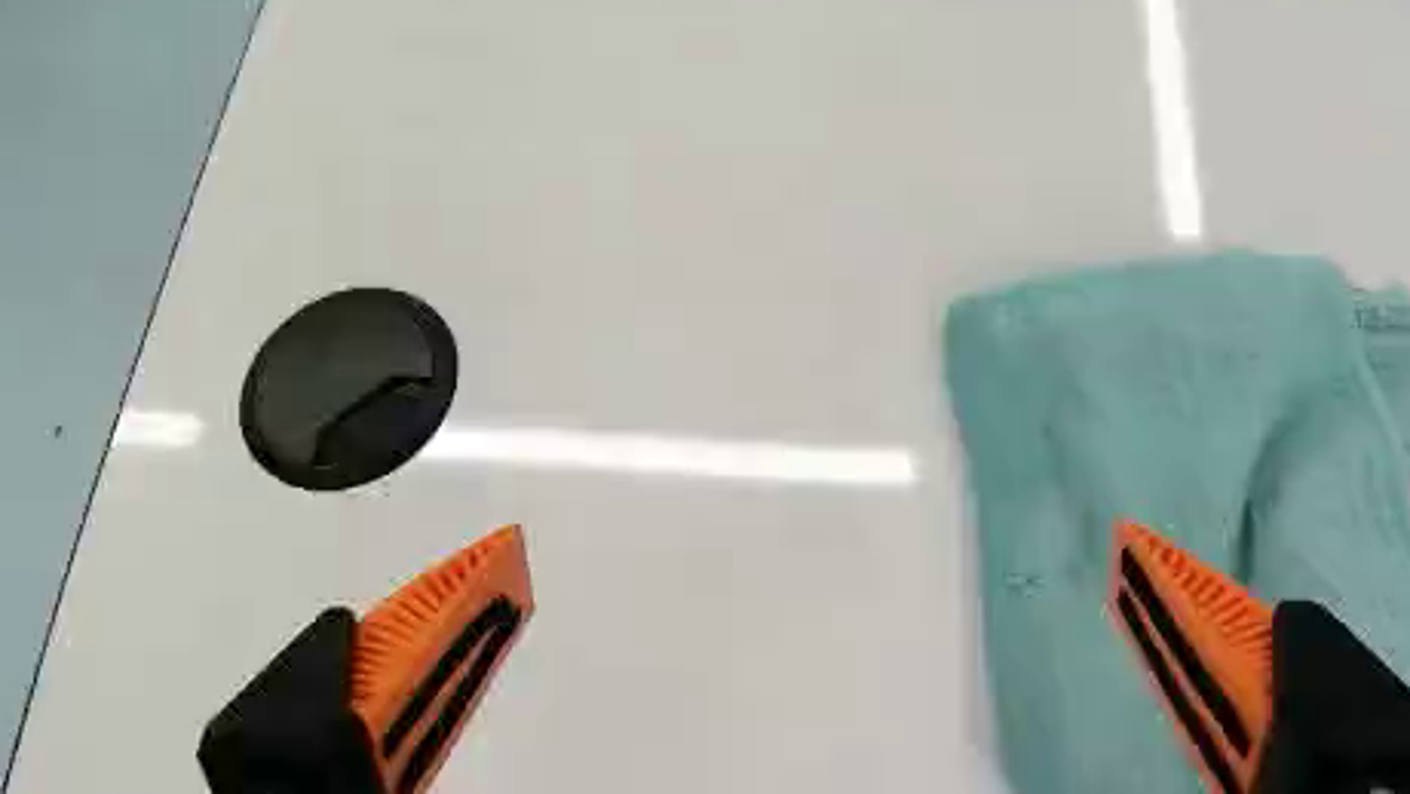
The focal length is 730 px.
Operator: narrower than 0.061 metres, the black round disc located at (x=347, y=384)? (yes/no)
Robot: no
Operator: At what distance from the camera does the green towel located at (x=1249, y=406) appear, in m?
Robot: 0.275 metres
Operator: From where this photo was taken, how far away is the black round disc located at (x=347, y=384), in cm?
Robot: 30.8 centimetres
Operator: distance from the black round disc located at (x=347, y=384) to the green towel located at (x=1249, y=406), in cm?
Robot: 36.2 centimetres
